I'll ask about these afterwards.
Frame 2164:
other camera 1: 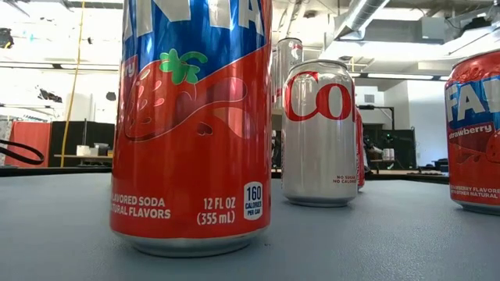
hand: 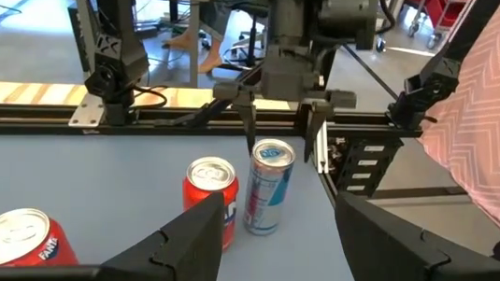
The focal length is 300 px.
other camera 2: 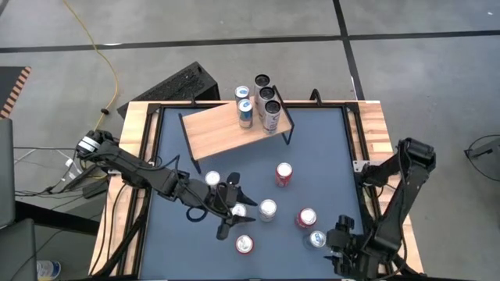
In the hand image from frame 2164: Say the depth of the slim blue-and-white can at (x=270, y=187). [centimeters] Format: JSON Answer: {"answer_cm": 37.2}
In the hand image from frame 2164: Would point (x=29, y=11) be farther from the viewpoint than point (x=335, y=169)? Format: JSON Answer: {"answer": true}
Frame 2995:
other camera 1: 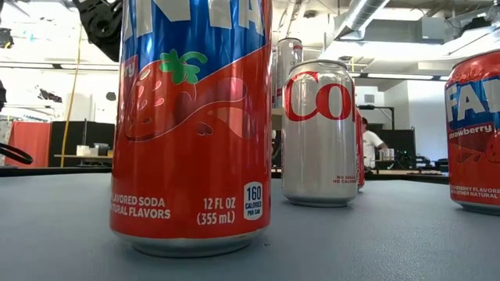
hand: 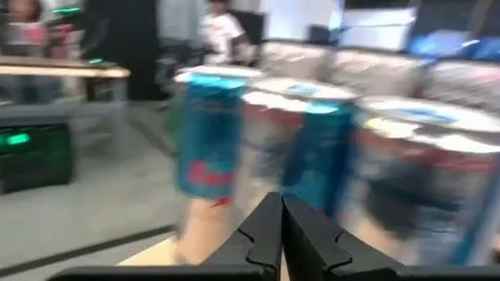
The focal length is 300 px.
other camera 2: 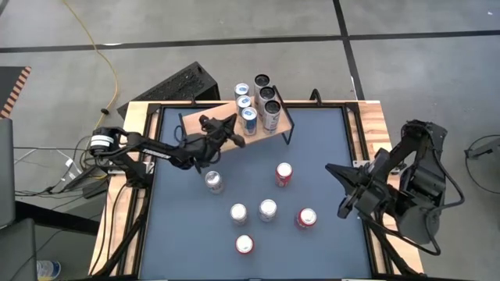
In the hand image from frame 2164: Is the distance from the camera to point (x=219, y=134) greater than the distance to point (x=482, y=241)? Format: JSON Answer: {"answer": false}
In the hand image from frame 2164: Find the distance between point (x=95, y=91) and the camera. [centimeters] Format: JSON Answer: {"answer_cm": 52.1}
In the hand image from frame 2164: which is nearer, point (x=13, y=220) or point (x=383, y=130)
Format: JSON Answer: {"answer": "point (x=13, y=220)"}
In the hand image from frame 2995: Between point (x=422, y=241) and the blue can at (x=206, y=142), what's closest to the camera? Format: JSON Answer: {"answer": "point (x=422, y=241)"}
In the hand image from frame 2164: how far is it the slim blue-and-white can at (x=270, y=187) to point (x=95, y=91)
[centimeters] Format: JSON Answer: {"answer_cm": 35.6}
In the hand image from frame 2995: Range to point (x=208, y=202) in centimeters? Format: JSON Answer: {"answer_cm": 17.6}
